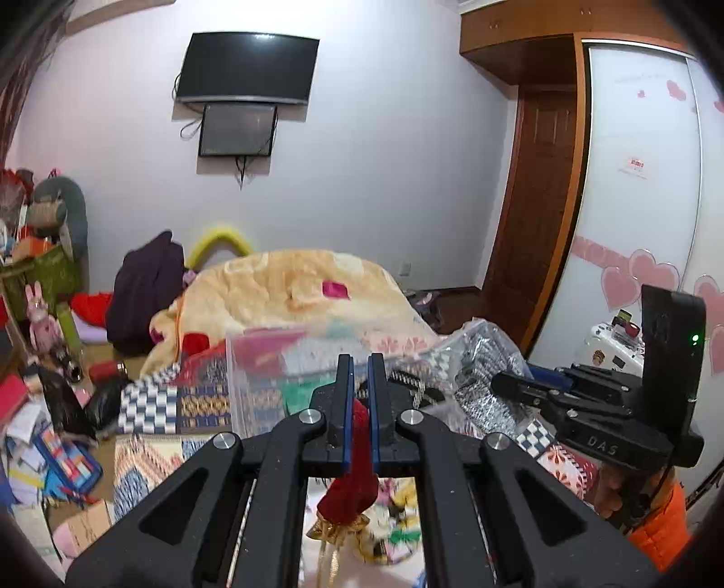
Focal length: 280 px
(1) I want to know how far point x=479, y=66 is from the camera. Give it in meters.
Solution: 1.534 m or so.
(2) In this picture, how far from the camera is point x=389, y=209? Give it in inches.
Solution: Its depth is about 70.6 in.
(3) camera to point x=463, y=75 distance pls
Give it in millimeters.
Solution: Looks like 1533 mm.
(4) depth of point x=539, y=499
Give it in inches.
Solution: Close to 1.7 in.
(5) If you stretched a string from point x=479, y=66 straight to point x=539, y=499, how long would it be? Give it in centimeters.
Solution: The distance is about 255.4 cm.
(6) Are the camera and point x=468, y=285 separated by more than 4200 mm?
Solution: No
